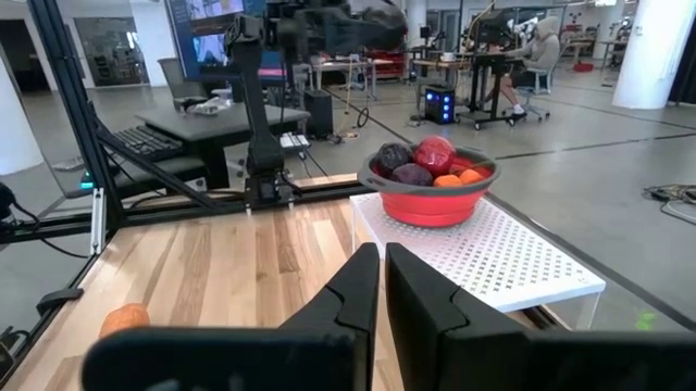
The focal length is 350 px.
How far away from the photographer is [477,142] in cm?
418.6

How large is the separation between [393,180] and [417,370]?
429 millimetres

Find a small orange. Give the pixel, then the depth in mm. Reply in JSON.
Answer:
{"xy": [469, 175], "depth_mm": 501}

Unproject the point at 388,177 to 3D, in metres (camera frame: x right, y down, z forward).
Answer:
(0.058, -0.027, 0.529)

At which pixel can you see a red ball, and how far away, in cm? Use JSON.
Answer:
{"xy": [434, 154], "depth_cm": 51.3}

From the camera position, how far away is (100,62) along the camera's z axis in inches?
191.83

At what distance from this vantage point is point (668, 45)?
4.70 m

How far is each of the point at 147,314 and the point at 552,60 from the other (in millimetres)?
5267

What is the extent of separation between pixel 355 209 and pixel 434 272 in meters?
0.52

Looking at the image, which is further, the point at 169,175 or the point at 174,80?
the point at 174,80

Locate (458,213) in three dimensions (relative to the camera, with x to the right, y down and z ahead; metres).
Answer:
(0.152, 0.025, 0.493)

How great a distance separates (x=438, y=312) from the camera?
0.06 meters

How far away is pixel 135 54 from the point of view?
497.6 cm

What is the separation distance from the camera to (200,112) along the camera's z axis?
1331mm

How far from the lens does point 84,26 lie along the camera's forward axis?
4.69 meters

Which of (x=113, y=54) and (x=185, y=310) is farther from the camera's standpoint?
(x=113, y=54)

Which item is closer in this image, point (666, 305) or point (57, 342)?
point (57, 342)

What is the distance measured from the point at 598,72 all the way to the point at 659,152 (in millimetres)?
3156

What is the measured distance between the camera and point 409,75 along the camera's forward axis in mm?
5999
